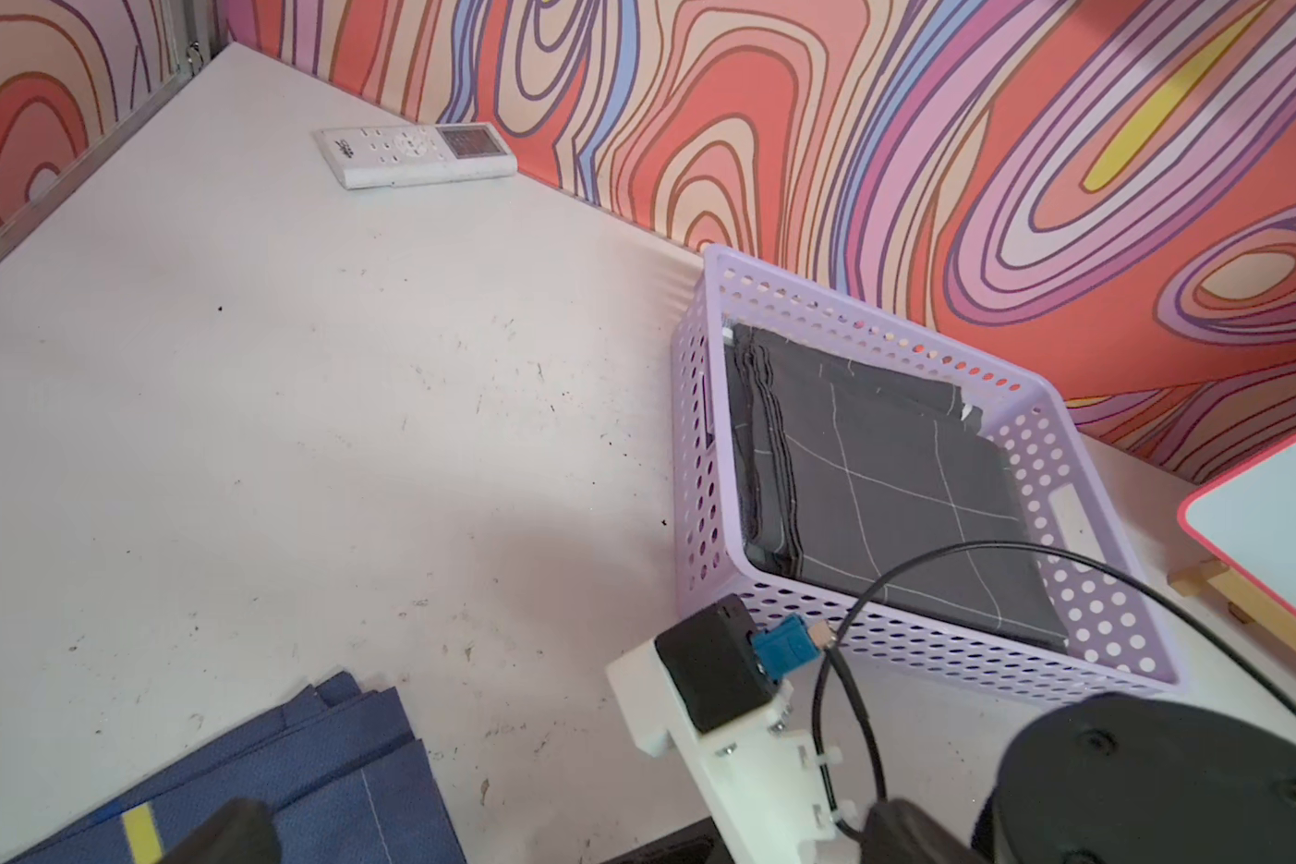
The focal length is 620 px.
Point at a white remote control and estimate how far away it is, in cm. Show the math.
Position in the image: (406, 152)
Edge pixels: (326, 160), (508, 148)
Size in pixels = √((508 - 326)² + (160 - 148)²) = 182 px
Physical size ≈ 15.2 cm
Depth = focal length × physical size / size in pixels = 620 × 15.2 / 182 = 51.8 cm
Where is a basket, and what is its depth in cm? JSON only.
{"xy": [1120, 649], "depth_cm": 42.1}
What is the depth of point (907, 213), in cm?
57.1
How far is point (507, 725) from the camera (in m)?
0.316
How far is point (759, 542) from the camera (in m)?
0.370
